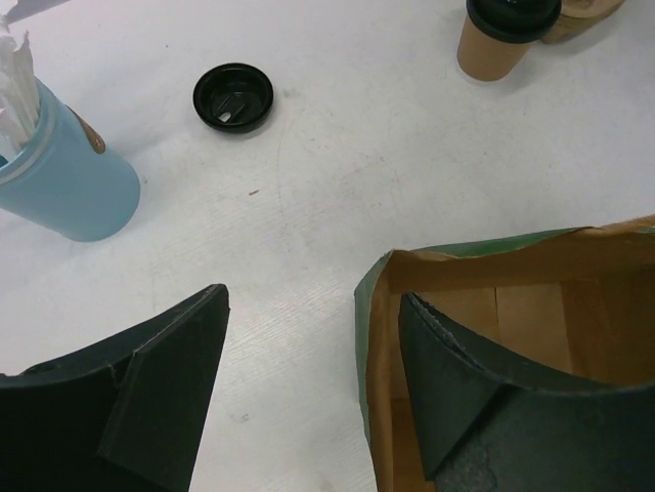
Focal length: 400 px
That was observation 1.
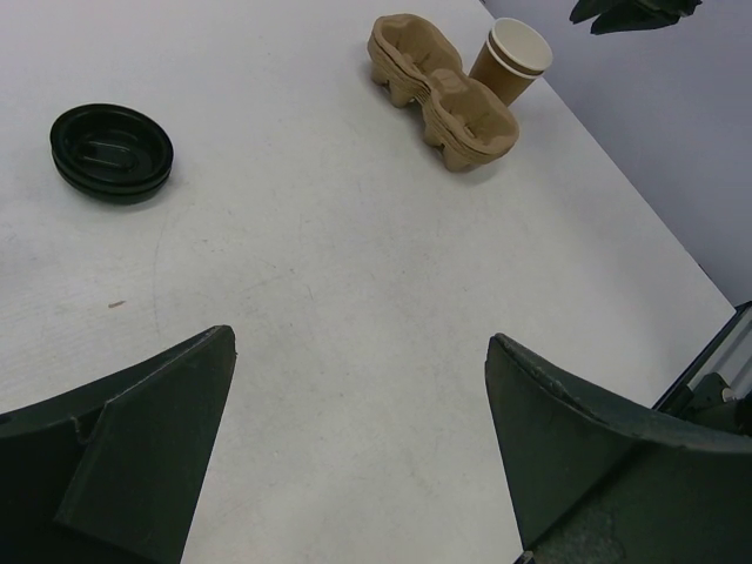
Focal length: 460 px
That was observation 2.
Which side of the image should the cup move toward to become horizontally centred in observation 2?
Left

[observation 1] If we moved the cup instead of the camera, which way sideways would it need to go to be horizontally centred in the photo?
Right

